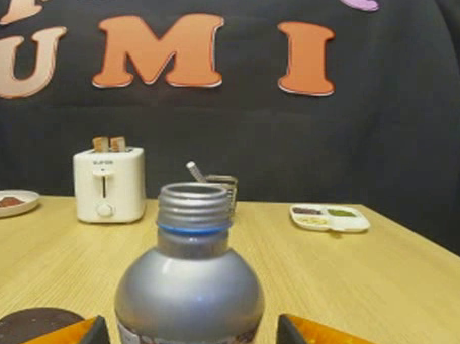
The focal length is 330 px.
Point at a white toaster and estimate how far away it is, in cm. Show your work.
Pixel: (108, 183)
Edges: (74, 188), (143, 184)
Apparent size = √((143 − 74)² + (188 − 184)²) = 69 px
Physical size ≈ 15.4 cm
Depth = focal length × physical size ÷ apparent size = 330 × 15.4 ÷ 69 = 73.7 cm
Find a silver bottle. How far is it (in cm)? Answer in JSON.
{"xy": [188, 317], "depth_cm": 13.3}
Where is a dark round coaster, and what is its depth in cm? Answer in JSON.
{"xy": [29, 324], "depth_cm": 28.0}
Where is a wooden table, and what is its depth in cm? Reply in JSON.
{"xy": [396, 287], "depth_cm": 37.1}
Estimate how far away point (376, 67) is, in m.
0.79
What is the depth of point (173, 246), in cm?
14.6
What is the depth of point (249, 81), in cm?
86.1
